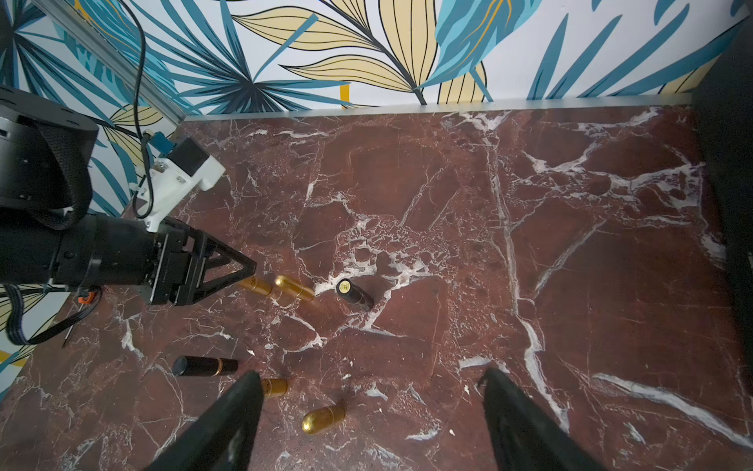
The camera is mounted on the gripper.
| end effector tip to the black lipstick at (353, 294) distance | 19 centimeters |
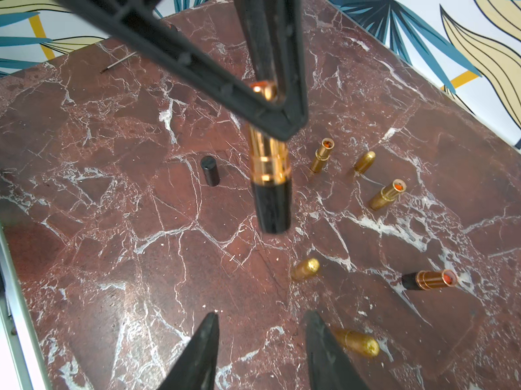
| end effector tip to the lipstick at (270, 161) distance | 6 centimeters |
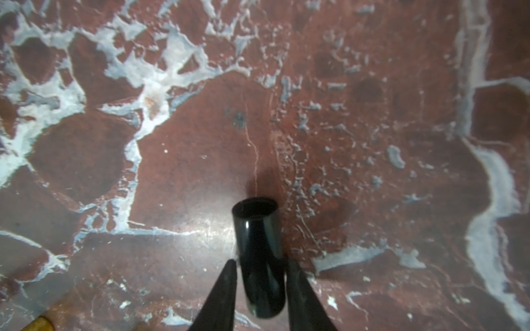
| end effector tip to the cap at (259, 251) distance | 2 centimeters |
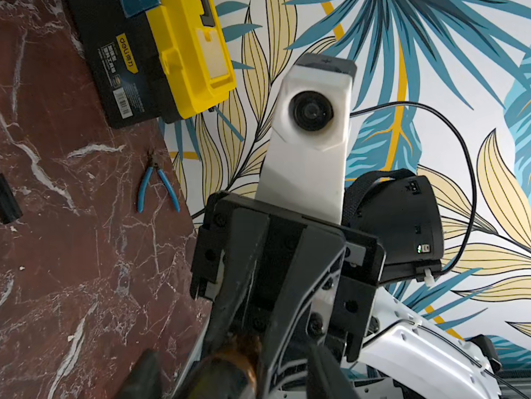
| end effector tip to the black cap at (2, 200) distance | 37 centimeters |
